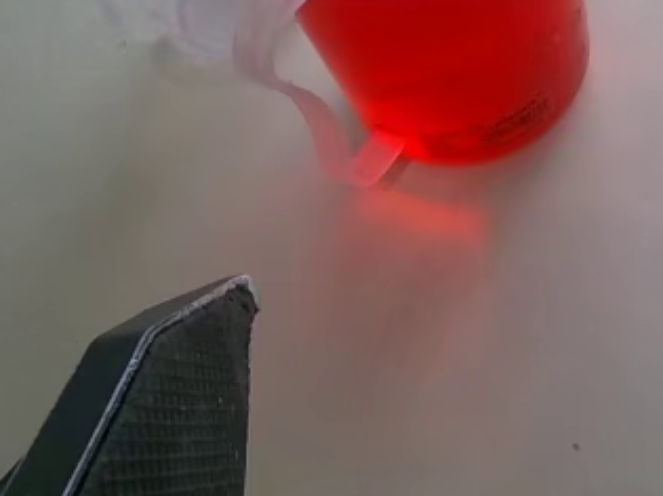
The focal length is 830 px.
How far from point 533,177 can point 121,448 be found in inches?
7.17

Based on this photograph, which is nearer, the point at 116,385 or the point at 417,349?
the point at 116,385

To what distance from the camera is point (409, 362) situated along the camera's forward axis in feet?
0.730

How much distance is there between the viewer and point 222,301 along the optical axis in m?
0.097

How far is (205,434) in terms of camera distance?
0.280ft

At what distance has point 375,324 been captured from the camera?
0.756 ft

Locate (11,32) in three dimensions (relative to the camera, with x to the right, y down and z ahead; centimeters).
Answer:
(-12.1, -8.3, 33.5)

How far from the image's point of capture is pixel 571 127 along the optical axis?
236 millimetres

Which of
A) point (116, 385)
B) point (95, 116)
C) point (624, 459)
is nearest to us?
point (116, 385)

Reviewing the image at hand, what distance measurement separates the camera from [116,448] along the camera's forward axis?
70mm

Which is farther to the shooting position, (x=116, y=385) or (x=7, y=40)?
(x=7, y=40)

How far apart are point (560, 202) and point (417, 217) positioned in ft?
0.135

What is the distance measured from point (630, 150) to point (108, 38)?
194 millimetres

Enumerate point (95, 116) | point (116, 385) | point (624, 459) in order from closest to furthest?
point (116, 385) → point (624, 459) → point (95, 116)

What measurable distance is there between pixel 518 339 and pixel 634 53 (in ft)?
0.314

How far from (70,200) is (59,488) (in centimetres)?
23.6

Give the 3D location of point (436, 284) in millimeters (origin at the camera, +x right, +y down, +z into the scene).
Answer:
(29, 10, 229)

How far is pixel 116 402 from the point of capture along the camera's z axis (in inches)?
2.88

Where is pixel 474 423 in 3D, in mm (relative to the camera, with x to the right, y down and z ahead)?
(36, 45, 210)

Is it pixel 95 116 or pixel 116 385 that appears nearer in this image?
pixel 116 385

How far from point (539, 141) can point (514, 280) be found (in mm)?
44

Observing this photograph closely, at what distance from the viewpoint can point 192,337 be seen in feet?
0.286

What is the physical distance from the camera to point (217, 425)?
8.9 centimetres
